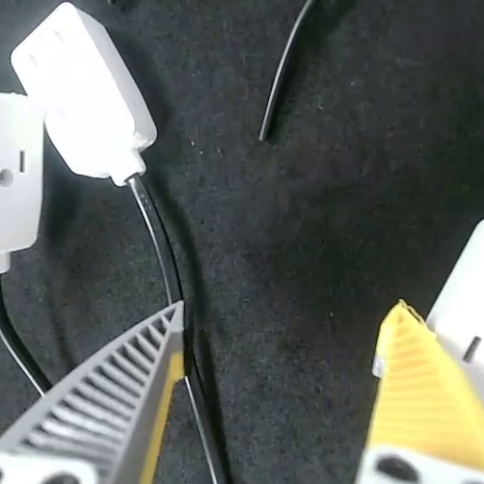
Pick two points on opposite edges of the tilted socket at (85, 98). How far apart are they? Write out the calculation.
Physical span ≈ 3.1 cm
Endpoints: (46, 120), (129, 74)
Apparent span = √((129 − 46)² + (120 − 74)²) = 95 px
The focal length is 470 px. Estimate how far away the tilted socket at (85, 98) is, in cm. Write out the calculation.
Distance from the camera = focal length × physical span / apparent span = 470 × 3.1 / 95 = 15.3 cm
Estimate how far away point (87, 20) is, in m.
0.148
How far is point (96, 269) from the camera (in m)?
0.165
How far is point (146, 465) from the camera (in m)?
0.093
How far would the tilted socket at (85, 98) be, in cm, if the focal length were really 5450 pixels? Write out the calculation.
Distance from the camera = focal length × physical span / apparent span = 5450 × 3.1 / 95 = 177.8 cm
